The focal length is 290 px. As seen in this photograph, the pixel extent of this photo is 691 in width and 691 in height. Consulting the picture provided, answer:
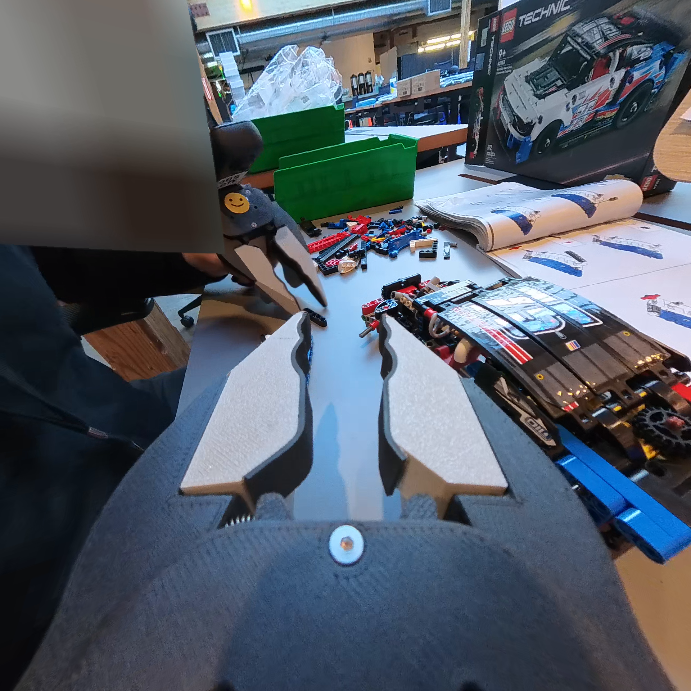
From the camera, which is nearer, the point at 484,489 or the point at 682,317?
the point at 484,489

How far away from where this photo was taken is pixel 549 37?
0.48 m

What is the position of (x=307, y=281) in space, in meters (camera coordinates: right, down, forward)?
(-0.043, -0.073, 0.329)

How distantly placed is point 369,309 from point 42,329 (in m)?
0.28

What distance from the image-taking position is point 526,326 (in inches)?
6.20

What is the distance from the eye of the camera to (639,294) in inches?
10.19

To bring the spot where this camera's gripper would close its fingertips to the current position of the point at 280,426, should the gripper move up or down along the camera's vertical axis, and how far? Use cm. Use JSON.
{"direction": "down", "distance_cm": 3.5}

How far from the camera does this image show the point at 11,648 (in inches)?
6.72

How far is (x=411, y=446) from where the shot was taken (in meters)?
0.07

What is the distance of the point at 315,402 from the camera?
9.20 inches

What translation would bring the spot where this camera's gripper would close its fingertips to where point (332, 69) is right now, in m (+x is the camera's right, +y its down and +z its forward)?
(-0.031, -0.645, 0.540)

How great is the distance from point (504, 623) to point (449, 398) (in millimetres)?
51

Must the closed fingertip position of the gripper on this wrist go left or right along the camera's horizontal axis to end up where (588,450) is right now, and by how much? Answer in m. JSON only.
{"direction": "right", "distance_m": 0.104}

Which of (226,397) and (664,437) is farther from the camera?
(664,437)

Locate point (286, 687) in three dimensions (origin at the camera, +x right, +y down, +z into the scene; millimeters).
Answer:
(-7, 43, 36)

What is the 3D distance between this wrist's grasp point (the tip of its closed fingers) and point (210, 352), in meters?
0.22

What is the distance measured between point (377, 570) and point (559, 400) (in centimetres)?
12.3

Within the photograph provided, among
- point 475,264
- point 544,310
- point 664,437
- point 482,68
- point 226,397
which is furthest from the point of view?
point 482,68

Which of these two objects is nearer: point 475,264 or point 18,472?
point 18,472

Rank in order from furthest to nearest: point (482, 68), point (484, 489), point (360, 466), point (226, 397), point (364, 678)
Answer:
point (482, 68) → point (360, 466) → point (226, 397) → point (484, 489) → point (364, 678)

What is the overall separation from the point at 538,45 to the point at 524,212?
15.61 inches

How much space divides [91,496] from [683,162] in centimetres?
64.1

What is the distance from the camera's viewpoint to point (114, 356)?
94.4 centimetres

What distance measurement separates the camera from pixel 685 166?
308 mm

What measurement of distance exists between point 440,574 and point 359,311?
11.24 inches

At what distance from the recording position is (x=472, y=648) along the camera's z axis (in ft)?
0.13

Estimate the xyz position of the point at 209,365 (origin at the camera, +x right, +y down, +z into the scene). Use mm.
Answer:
(-137, 21, 293)
